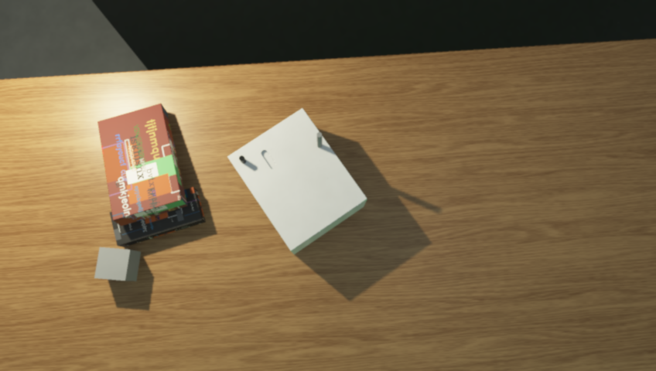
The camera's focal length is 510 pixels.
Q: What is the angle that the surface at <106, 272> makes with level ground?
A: 0°.
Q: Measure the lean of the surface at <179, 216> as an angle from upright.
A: 90°.
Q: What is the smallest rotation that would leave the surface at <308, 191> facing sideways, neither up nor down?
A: 90°.
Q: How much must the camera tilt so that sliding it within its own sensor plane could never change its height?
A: 11°.
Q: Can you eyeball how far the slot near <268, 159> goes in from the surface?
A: 0.003m.
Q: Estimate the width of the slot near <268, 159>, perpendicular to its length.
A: 0.009m.
